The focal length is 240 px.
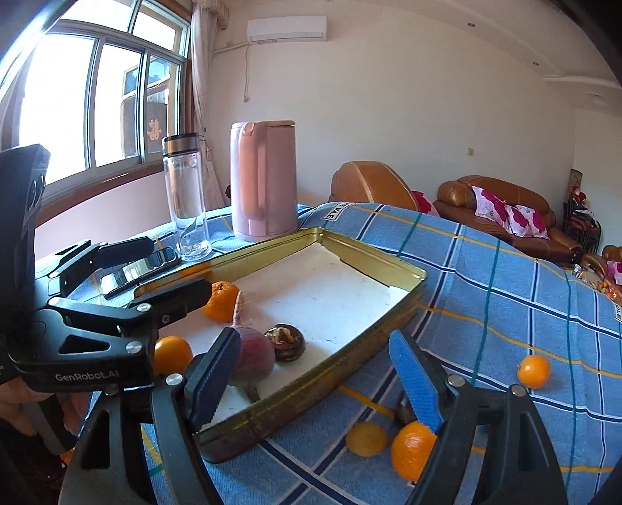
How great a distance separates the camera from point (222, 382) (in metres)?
0.086

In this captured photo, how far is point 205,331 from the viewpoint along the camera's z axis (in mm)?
227

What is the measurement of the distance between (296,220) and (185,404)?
44.0 centimetres

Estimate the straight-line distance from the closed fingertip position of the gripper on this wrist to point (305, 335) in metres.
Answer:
0.110

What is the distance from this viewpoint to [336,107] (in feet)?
6.590

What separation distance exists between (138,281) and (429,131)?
2769 mm

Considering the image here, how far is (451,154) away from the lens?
7.071ft

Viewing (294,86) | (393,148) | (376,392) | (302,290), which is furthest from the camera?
(393,148)

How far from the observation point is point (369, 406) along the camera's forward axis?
0.166m

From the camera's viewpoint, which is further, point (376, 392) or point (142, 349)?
point (376, 392)

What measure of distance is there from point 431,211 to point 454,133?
1238 mm

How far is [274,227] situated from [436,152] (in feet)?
8.345

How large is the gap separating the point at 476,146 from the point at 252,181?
2941 mm

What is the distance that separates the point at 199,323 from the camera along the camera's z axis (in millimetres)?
236

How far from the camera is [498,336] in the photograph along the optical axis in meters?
0.214

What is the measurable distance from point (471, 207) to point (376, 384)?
2.441m

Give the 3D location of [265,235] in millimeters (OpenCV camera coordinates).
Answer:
(-90, -60, 438)

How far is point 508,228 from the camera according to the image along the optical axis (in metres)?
1.735

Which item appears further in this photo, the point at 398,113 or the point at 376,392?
the point at 398,113

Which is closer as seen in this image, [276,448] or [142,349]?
[142,349]

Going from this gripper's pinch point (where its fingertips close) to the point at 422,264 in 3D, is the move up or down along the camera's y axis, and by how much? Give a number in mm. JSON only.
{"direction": "up", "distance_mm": 41}

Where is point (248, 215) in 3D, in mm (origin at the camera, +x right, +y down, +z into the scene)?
(-106, -84, 369)

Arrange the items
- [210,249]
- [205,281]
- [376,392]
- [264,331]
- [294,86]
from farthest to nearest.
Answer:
1. [294,86]
2. [210,249]
3. [264,331]
4. [376,392]
5. [205,281]

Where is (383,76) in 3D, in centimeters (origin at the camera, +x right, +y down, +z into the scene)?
(71.1, -196.8, 179.5)

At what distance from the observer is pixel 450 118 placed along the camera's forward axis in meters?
1.951

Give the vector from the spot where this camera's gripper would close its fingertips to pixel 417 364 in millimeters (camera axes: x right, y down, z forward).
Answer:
(40, 2, -45)

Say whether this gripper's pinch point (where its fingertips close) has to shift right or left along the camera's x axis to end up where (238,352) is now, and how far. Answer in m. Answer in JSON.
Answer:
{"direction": "left", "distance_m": 0.038}
